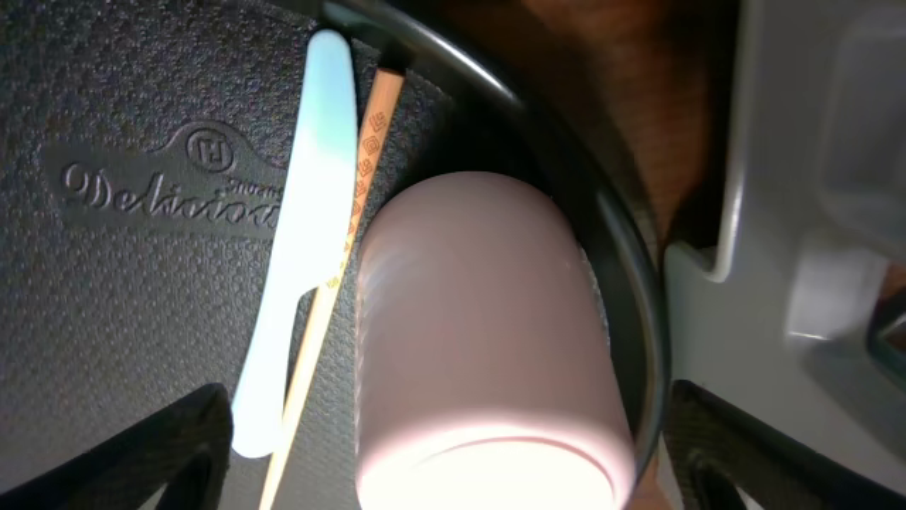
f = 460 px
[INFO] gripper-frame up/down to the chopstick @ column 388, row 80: up: 62 mm
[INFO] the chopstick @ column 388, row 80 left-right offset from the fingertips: left: 17 mm
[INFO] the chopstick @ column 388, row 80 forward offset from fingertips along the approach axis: 62 mm
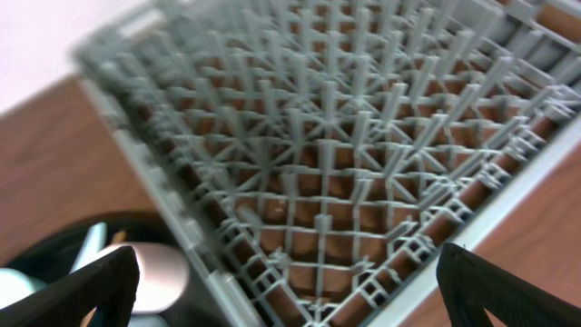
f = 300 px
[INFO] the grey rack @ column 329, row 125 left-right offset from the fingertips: right: 53 mm
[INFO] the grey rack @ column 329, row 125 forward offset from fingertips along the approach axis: 304 mm
